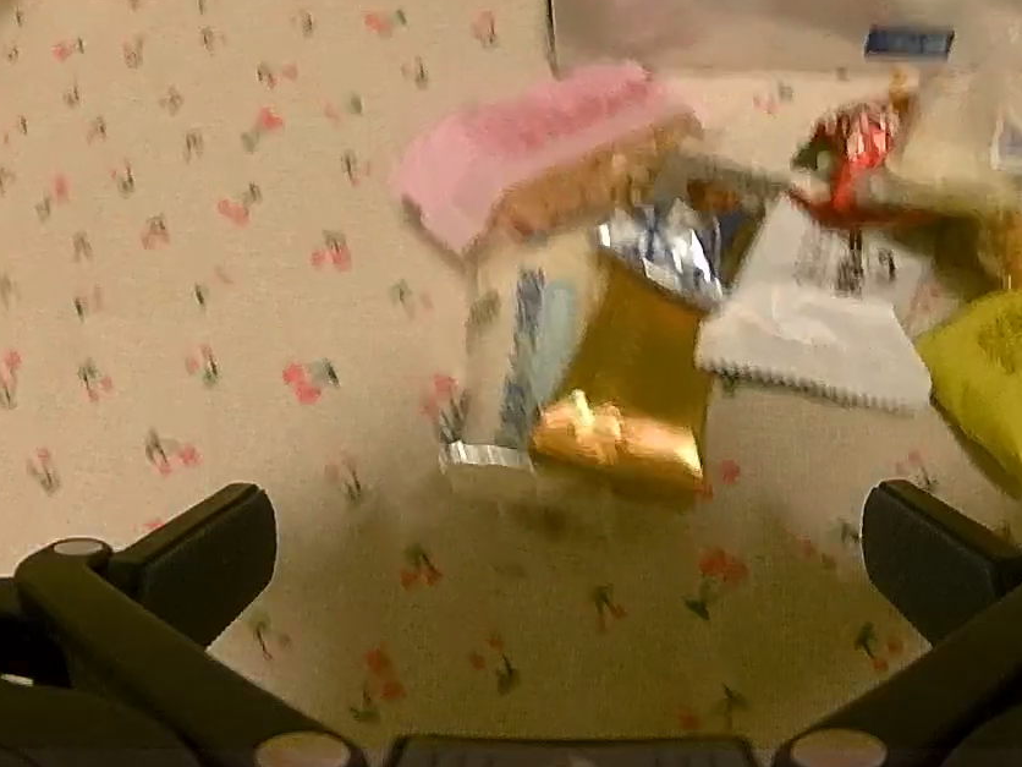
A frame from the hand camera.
Question: Is it false or true that the pink snack packet at [531, 162] lies on the side of the white packet at [817, 305] opposite the left?
Answer: false

Question: If the photo were rotated 90 degrees clockwise, which would be further right: the white packet at [817, 305] or the pink snack packet at [531, 162]?
Answer: the pink snack packet

Question: With a dark bar growing down from the image's top, would the white packet at [817, 305] stay uncovered longer than the pink snack packet at [531, 162]?
Answer: yes

Question: Starting your eye at the white packet at [817, 305] in the image and moving it to the pink snack packet at [531, 162], does your gaze move right or left?
Answer: left

